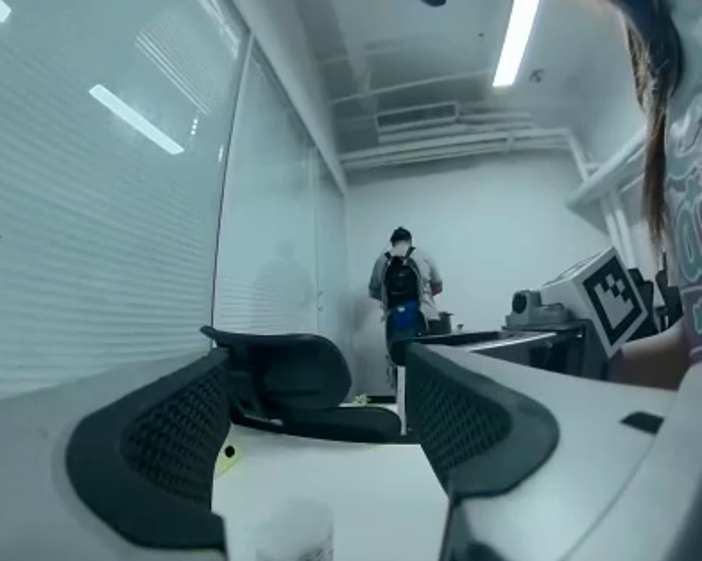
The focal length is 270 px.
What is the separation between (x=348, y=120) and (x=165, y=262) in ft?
9.64

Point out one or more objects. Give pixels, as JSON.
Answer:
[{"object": "container", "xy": [292, 556]}, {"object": "person", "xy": [403, 285]}]

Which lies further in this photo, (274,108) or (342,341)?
(342,341)

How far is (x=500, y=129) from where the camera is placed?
96.86 inches

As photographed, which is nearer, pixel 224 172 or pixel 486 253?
pixel 224 172

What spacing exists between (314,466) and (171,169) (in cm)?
73.7

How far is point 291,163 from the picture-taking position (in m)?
1.45

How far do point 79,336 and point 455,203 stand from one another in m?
3.15

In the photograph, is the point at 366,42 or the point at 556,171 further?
the point at 556,171

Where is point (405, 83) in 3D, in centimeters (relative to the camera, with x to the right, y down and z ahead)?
(64.5, -203.1, 237.4)

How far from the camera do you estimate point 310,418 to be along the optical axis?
517 millimetres

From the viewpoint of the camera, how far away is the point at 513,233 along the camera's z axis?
271.8cm

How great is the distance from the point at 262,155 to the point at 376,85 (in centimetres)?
211.5

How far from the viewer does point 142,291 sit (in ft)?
1.68

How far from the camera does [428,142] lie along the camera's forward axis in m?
2.62

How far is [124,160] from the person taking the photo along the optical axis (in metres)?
0.43

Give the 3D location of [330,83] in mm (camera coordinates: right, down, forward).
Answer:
(-169, -2065, 2368)

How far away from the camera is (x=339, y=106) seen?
8.596 ft
